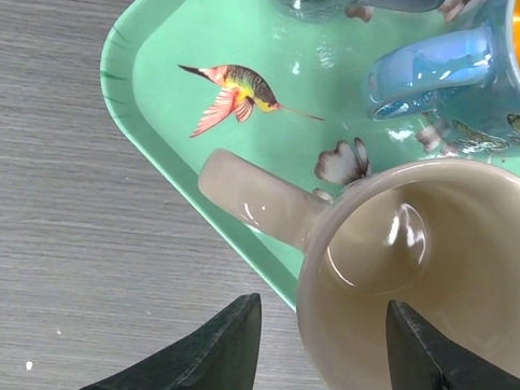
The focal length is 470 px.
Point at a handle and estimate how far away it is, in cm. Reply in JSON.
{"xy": [270, 204], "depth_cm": 15.3}
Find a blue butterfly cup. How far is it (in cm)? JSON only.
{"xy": [451, 80], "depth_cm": 17.2}
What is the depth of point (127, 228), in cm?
27.7
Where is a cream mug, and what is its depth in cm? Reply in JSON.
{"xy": [438, 236], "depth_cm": 23.5}
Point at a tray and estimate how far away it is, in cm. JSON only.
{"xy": [200, 31], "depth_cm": 25.7}
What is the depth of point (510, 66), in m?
0.159
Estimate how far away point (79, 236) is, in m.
0.275
